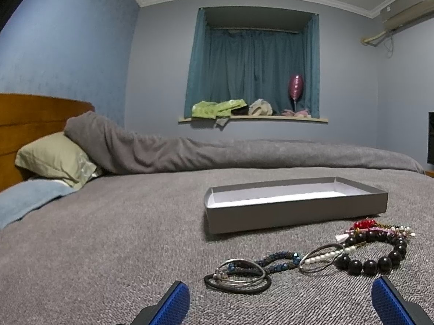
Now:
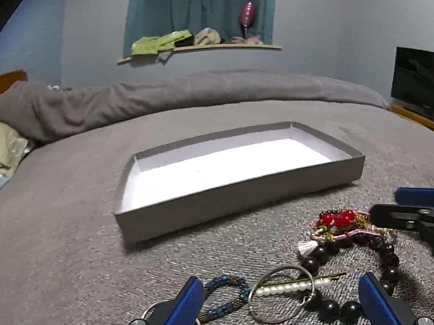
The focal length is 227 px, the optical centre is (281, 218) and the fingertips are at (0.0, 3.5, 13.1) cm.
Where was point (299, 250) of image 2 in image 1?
[336, 238]
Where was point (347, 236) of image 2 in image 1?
[369, 230]
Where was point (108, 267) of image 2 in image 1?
[190, 245]
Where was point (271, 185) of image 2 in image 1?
[318, 208]
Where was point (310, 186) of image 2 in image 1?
[346, 213]
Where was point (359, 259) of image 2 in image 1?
[378, 246]
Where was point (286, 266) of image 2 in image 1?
[326, 245]
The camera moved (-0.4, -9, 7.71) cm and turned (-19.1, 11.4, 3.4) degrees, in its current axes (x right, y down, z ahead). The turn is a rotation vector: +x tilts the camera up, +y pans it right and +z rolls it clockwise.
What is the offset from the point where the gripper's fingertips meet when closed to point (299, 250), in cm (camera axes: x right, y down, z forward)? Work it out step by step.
In image 1: (336, 238)
Lens distortion: small
With the camera's turn undone = (336, 238) rotated by (19.1, -11.4, -3.4) degrees = (289, 159)
Shift in y = 159 - 250 = -91 px
Pixels from centre = 159 - 218 = -59 px
Depth = (focal length * move down - pixels from centre * move ahead) / shift = (227 * (-9) - (-59) * 7.71) / (-91) = (-2043 - (-454.89)) / (-91) = -1588.11 / (-91) = 17.5 cm
Right of the camera = (x - centre x) * depth / focal length = (299 - 281) * 17.5 / 227 = 1.4 cm
Down from the camera = (y - centre y) * depth / focal length = (250 - 218) * 17.5 / 227 = 2.5 cm
Offset = (right, down, depth) - fingertips = (1.4, 2.5, 17.5) - (0.0, 3.5, 13.1) = (1.4, -1.0, 4.4) cm
Between the fingers? no
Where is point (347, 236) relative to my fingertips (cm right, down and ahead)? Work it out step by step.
In image 1: (369, 230)
Lens distortion: small
With the camera's turn undone = (369, 230) rotated by (19.1, -11.4, -3.4) degrees = (321, 150)
Shift in y = 150 - 236 = -86 px
Pixels from centre = 150 - 218 = -68 px
Depth = (focal length * move down - pixels from centre * move ahead) / shift = (227 * (-9) - (-68) * 7.71) / (-86) = (-2043 - (-524.28)) / (-86) = -1518.72 / (-86) = 17.7 cm
Right of the camera = (x - centre x) * depth / focal length = (347 - 281) * 17.7 / 227 = 5.1 cm
Down from the camera = (y - centre y) * depth / focal length = (236 - 218) * 17.7 / 227 = 1.4 cm
Offset = (right, down, depth) - fingertips = (5.1, 1.4, 17.7) - (0.0, 3.5, 13.1) = (5.1, -2.1, 4.6) cm
Between the fingers? no
